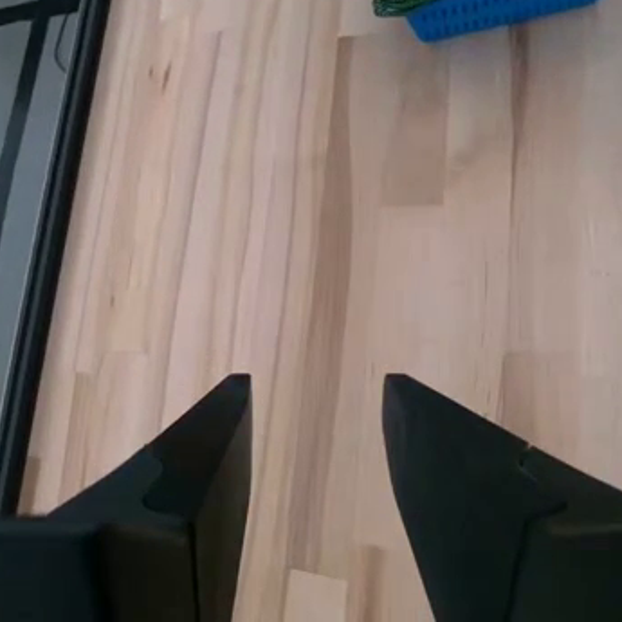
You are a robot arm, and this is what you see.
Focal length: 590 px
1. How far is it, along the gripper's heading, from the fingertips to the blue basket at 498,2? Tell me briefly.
13.8 inches ahead.
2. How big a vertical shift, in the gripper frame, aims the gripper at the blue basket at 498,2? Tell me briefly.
Just 4.5 inches up.
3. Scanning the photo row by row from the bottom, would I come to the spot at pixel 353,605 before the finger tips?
Yes.
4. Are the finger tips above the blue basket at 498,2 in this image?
No.
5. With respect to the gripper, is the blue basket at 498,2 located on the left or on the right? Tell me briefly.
From what I can see, right.
